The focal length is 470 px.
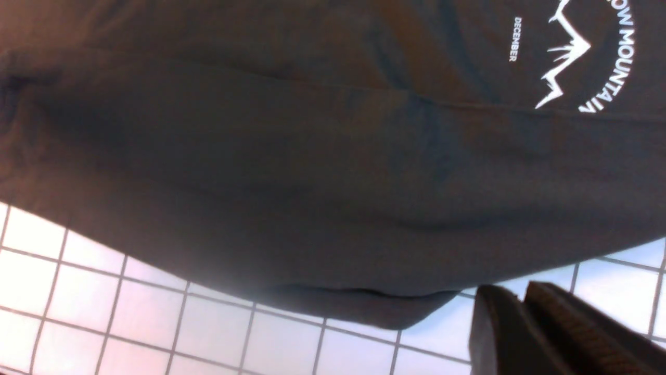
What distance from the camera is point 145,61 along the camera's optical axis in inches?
13.21

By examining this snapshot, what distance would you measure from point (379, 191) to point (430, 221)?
0.120 feet

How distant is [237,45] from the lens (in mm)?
326

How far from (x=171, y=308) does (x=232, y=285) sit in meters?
0.045

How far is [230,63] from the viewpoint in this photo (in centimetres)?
32.6

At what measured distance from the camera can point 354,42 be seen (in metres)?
0.312

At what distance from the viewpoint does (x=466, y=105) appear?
0.299 meters

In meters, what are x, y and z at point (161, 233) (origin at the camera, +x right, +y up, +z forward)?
(-0.124, -0.026, 0.324)

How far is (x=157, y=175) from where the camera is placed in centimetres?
32.7

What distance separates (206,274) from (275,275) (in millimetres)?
48

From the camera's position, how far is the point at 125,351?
0.322 meters

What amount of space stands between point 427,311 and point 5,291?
297 millimetres

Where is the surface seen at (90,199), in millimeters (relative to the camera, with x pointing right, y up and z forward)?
(-177, -2, 333)

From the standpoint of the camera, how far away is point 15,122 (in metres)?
0.346

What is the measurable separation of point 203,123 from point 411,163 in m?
0.145

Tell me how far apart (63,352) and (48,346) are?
12 mm

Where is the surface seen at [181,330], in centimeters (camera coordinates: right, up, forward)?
(-10.8, -9.0, 31.8)

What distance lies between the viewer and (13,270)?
338mm
